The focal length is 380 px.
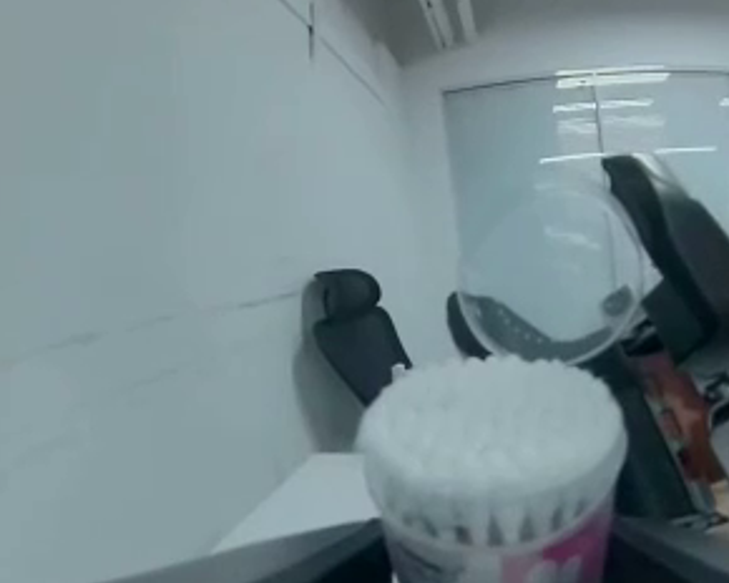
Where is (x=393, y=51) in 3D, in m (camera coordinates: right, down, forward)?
(0.112, -1.696, 2.545)

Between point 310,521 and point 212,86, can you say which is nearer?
point 310,521

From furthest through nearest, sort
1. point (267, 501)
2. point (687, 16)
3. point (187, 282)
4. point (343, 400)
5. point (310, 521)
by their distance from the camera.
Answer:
1. point (687, 16)
2. point (343, 400)
3. point (187, 282)
4. point (267, 501)
5. point (310, 521)

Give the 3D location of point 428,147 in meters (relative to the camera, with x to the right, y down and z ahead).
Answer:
(0.406, -1.019, 2.604)

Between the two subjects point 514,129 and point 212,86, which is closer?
point 212,86

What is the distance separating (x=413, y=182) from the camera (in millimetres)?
2619

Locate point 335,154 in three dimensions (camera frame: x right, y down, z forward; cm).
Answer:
(-13.5, -57.0, 162.2)

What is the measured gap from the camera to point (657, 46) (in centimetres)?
192.7

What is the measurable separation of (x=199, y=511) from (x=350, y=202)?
1.302 m

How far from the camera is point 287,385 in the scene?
1137mm

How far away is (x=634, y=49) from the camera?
6.553 feet

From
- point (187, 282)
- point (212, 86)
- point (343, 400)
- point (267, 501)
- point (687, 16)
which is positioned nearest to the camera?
point (267, 501)

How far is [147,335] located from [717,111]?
329.5 cm

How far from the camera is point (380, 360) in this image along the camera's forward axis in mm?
1345

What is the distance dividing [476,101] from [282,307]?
2.124m

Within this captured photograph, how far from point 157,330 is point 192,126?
48.6 centimetres

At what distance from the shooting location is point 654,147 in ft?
6.645

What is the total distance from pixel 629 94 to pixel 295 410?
2.780 metres

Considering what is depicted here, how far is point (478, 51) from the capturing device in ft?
7.934

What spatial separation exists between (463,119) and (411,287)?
1.260m

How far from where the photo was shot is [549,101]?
7.496 feet

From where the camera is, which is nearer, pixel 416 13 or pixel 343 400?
pixel 343 400

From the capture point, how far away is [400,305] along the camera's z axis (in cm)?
210.5
